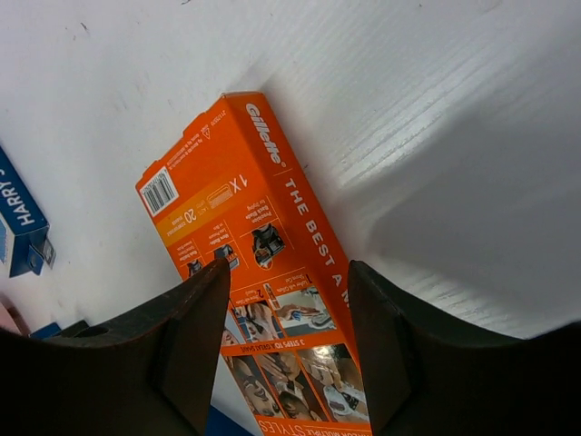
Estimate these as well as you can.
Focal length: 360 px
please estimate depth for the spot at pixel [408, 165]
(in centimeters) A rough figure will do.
14 centimeters
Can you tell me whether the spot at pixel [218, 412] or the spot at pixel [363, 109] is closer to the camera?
The spot at pixel [363, 109]
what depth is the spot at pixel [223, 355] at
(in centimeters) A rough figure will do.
21 centimeters
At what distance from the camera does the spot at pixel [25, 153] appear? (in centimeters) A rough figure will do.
37 centimeters
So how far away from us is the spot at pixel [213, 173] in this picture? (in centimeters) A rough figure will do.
16 centimeters
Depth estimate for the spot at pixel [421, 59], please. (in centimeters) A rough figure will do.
12 centimeters
